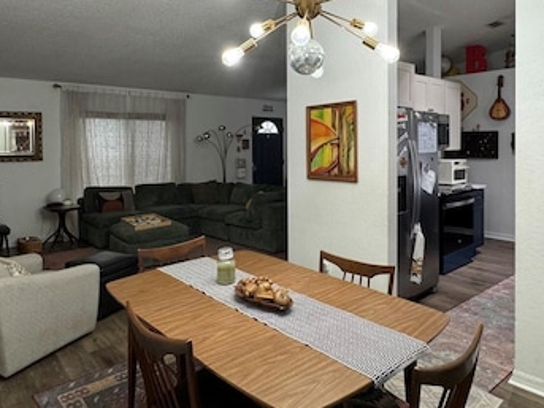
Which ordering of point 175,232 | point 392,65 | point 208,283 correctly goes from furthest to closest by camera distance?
point 175,232 → point 392,65 → point 208,283

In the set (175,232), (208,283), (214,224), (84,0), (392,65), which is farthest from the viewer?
(214,224)

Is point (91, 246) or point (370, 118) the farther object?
point (91, 246)

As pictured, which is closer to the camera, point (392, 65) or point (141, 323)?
point (141, 323)

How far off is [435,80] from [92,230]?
4914mm

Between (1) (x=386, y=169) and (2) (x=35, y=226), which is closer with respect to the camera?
(1) (x=386, y=169)

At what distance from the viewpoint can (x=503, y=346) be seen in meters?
3.08

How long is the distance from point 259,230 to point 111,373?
3113 millimetres

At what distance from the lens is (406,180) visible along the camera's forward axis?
3.51 meters

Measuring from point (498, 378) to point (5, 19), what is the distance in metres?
5.22

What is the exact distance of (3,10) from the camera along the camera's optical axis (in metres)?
3.78

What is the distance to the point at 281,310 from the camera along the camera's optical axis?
186cm

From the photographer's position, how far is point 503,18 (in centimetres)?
500

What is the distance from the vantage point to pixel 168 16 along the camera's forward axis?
4354 mm

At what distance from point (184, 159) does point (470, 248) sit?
190 inches

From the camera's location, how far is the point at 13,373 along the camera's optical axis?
9.11ft

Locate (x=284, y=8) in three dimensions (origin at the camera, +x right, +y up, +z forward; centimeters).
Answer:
(15, 224, 441)

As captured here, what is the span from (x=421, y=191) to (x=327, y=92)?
1255mm

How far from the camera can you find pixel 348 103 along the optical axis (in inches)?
128

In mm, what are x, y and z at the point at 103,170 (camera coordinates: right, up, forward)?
(-2704, 585, 6592)

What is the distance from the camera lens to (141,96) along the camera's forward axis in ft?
22.1

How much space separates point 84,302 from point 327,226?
199cm

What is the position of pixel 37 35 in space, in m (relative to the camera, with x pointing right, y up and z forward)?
(-2.62, 1.90, 4.37)
